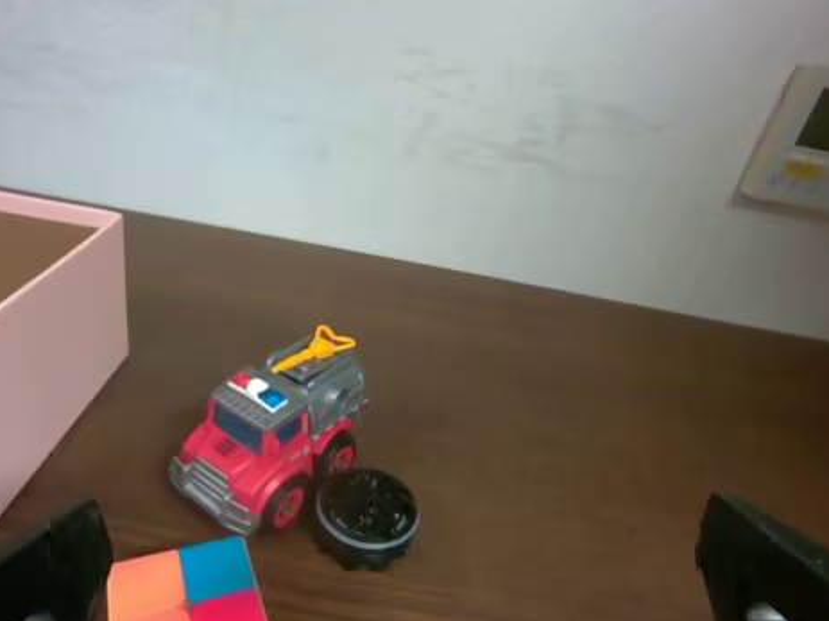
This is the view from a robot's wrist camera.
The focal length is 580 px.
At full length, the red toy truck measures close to 11 cm.
